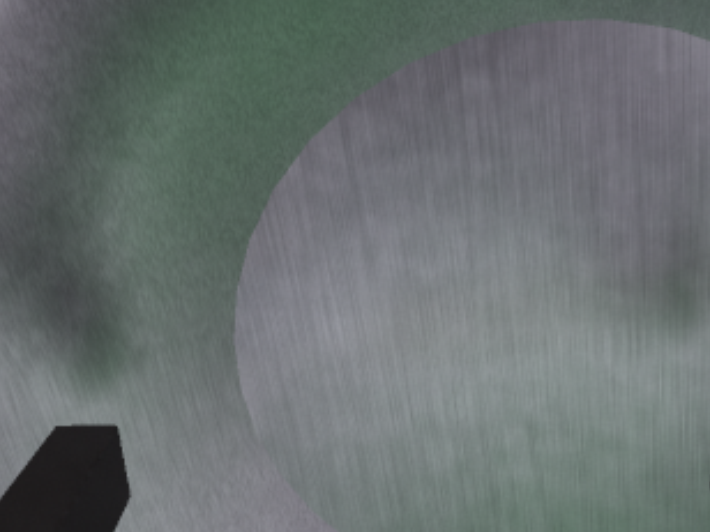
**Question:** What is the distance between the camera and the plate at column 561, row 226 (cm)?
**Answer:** About 11.8 centimetres.

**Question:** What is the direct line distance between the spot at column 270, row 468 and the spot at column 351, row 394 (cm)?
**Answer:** About 1.9 centimetres.

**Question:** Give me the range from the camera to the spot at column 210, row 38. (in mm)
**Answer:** About 103 millimetres.

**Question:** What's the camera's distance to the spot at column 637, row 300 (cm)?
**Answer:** About 12.2 centimetres.

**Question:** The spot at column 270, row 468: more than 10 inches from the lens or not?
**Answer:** No.

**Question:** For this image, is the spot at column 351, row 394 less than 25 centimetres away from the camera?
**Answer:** Yes.

